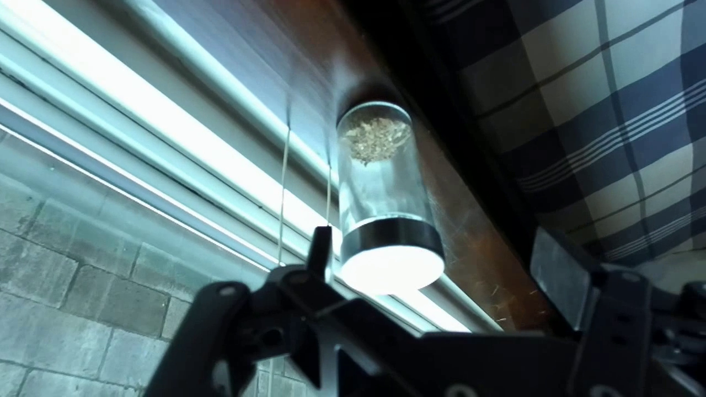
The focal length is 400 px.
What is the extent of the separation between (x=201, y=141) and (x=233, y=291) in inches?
7.95

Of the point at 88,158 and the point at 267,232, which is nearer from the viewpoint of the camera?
the point at 88,158

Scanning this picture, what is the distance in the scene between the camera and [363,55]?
7.75 inches

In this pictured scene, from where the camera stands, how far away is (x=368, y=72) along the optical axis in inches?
8.04

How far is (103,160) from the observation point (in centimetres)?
27.3

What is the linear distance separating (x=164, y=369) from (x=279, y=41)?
15.4 cm

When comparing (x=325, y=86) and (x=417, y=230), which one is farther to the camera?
(x=325, y=86)

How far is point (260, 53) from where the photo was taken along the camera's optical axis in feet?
0.644

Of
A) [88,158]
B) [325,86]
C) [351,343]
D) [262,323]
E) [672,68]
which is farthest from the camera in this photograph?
[672,68]

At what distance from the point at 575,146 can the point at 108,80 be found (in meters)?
0.565

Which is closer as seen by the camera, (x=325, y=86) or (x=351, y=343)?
(x=351, y=343)

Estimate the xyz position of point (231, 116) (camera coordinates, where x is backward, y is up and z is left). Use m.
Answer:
(-0.286, 0.059, 0.088)

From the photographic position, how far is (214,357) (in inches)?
3.38

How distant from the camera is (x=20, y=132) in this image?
9.65 inches

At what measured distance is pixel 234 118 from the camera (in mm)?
288

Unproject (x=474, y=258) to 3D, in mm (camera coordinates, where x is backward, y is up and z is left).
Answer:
(-358, -52, -104)

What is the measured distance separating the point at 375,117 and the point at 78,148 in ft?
0.641

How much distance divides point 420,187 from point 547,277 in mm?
70

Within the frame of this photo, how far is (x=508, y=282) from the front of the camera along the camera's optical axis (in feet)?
1.303

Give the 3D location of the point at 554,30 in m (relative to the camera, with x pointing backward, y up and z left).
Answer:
(-0.437, 0.183, -0.213)

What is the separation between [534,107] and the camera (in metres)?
0.517

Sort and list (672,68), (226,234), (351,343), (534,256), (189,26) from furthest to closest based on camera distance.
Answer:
(672,68) > (226,234) > (189,26) > (534,256) > (351,343)

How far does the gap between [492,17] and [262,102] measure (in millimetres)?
309
